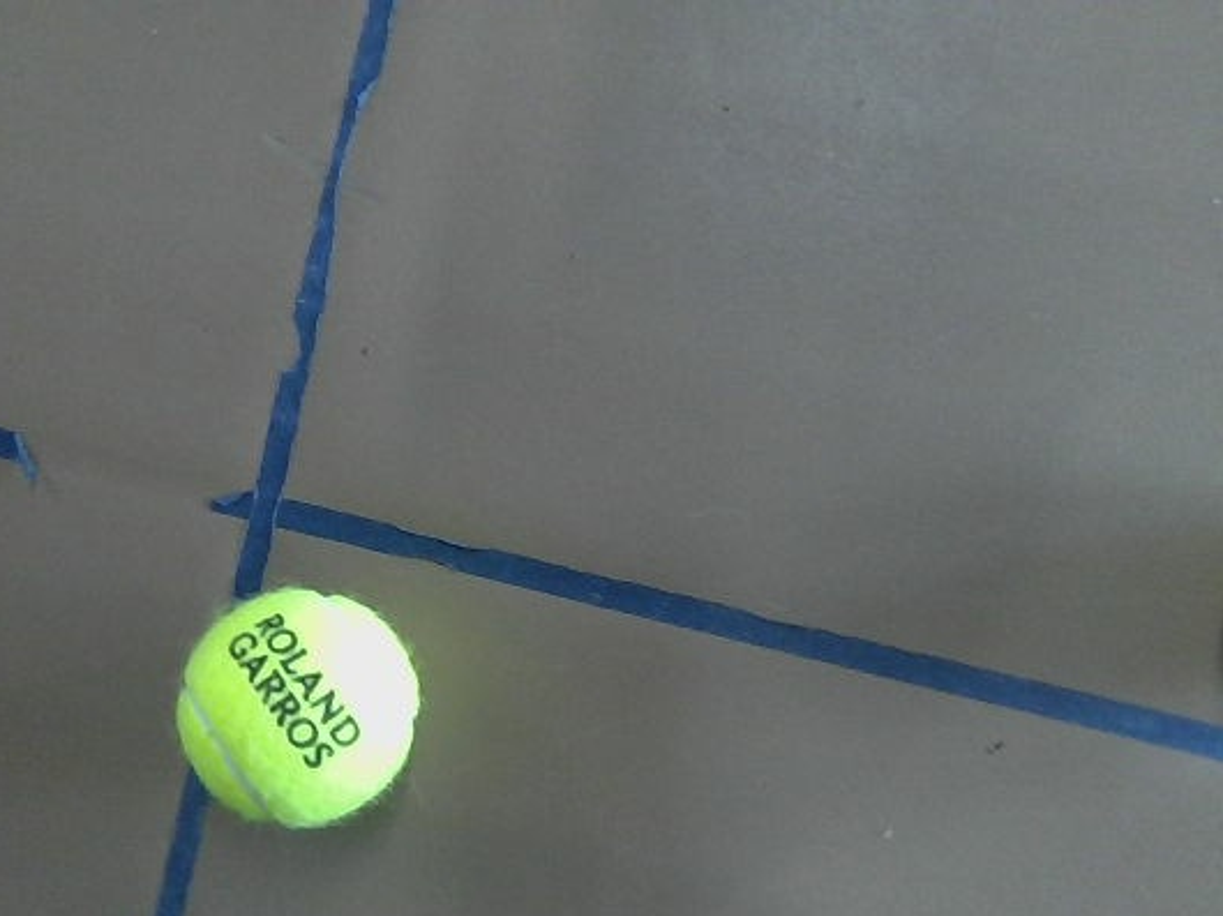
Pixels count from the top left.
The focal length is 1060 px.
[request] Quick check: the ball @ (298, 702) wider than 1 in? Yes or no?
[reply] yes
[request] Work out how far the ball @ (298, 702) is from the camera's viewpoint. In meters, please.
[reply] 0.296 m
